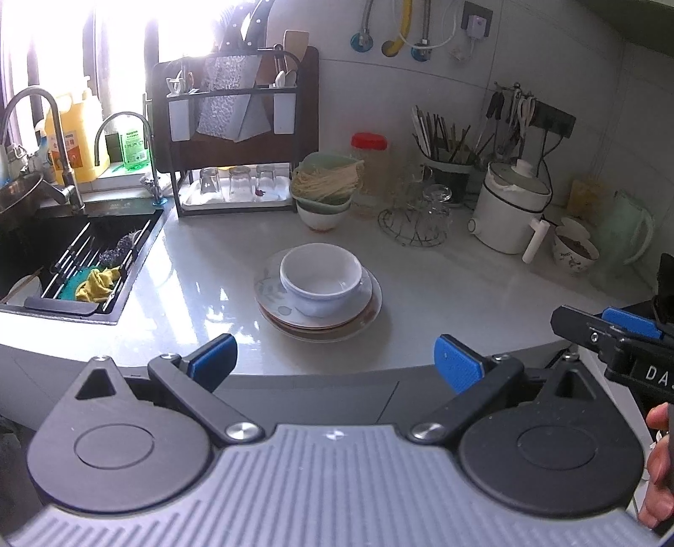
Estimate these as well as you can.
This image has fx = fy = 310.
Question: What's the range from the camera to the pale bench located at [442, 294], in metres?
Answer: Approx. 0.575 m

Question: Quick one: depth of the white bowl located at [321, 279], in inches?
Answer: Approx. 20.2 in

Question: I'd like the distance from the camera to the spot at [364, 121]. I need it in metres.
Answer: Approx. 0.772 m

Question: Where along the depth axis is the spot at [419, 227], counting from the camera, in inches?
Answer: Approx. 29.2 in

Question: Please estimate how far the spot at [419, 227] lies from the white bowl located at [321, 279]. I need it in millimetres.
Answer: Approx. 338 mm

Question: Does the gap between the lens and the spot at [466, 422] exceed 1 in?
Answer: Yes

